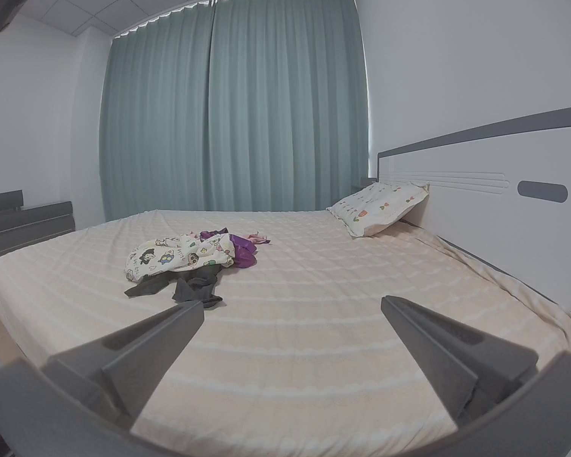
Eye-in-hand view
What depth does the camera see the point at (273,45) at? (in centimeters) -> 143.9 cm.
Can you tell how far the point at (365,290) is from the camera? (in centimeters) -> 47.3 cm.
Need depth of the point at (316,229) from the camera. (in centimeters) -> 100.6 cm.
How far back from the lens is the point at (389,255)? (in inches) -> 26.0 in.
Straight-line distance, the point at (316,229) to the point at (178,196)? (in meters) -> 1.634 m.
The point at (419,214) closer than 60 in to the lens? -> Yep.
